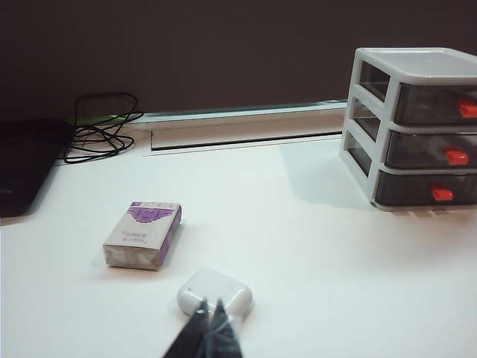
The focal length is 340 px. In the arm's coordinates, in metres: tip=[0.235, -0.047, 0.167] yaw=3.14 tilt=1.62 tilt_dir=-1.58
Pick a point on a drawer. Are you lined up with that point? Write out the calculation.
Drawer: at (449, 189)
Where the gripper would land if it went straight down: below the image
Gap right in the image: about 0.244 m
Gap up in the image: about 0.282 m
Image right, in the arm's axes = (cos(yaw), sin(yaw)) = (cos(3.14), sin(3.14)) = (-1.000, 0.002)
Image up, in the arm's axes = (-sin(yaw), cos(yaw)) = (-0.002, -1.000)
Move = gap right * image right + gap up * image up = 0.244 * (-1.000, 0.002) + 0.282 * (-0.002, -1.000) = (-0.245, -0.282) m
Goal = tip + move = (0.235, -0.047) + (-0.245, -0.282) = (-0.010, -0.329) m
Length of the move = sqrt((-0.245)^2 + (-0.282)^2) = 0.374 m
Lined up (within 0.02 m)? 0.374 >= 0.02, so no
